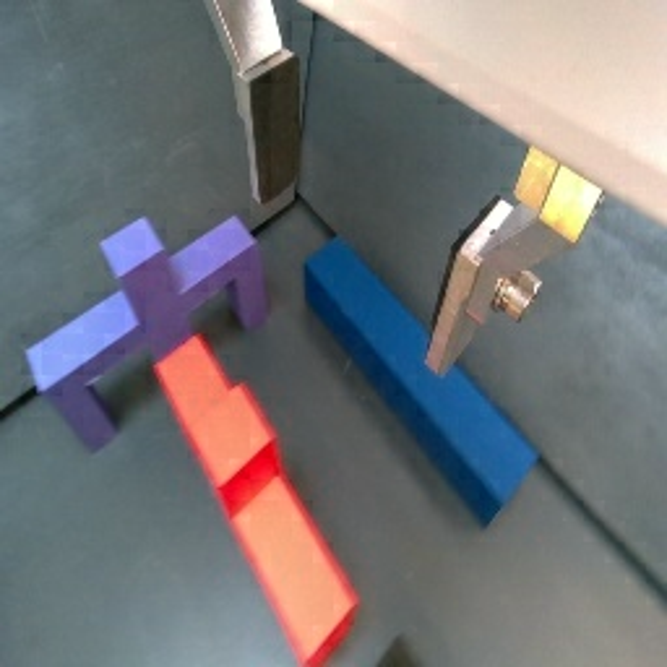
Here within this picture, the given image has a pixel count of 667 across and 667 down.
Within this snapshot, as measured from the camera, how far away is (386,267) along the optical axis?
0.36 meters

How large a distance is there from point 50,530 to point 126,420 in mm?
71

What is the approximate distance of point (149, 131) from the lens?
34.3 cm

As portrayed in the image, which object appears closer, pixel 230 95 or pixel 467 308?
pixel 467 308

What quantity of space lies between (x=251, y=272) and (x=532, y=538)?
0.807 ft

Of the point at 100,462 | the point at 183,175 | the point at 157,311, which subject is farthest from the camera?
the point at 183,175

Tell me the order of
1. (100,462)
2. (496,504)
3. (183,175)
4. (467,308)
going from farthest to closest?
1. (183,175)
2. (100,462)
3. (496,504)
4. (467,308)

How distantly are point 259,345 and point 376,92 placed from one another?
20.4cm

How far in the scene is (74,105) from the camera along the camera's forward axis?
0.31 m

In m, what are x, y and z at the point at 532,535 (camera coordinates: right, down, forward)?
(0.140, 0.101, 0.274)

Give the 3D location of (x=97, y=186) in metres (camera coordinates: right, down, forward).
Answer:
(-0.184, -0.091, 0.327)

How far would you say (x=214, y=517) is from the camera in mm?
279

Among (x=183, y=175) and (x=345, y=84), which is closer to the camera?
(x=183, y=175)

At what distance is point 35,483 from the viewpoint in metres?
0.29

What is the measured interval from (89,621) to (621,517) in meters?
0.34

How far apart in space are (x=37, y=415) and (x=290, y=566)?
0.24 metres

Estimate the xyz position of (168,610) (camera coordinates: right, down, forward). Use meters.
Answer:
(-0.099, 0.129, 0.253)

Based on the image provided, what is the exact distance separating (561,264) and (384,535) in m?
0.19

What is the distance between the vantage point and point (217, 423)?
20.0 cm

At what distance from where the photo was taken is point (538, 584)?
0.853ft

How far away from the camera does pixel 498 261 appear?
0.342 feet

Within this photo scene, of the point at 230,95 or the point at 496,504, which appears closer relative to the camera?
the point at 496,504

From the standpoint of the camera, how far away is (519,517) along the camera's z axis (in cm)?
28.0
